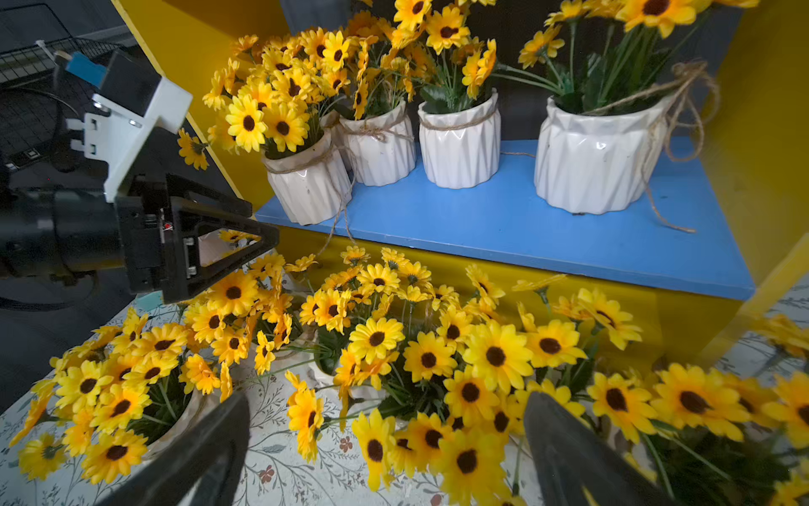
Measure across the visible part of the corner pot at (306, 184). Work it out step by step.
Physical span ≈ 8.7 cm
Edges: (276, 196), (344, 166)
Apparent span = sqrt((344 - 276)^2 + (196 - 166)^2) = 74 px
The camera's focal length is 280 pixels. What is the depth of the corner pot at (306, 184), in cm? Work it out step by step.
Distance from the camera = focal length * physical span / apparent span = 280 * 8.7 / 74 = 32.9 cm
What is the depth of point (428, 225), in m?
0.302
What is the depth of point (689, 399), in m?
0.163
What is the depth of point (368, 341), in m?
0.201
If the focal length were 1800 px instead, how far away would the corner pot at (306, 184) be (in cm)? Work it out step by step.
Distance from the camera = focal length * physical span / apparent span = 1800 * 8.7 / 74 = 211.6 cm
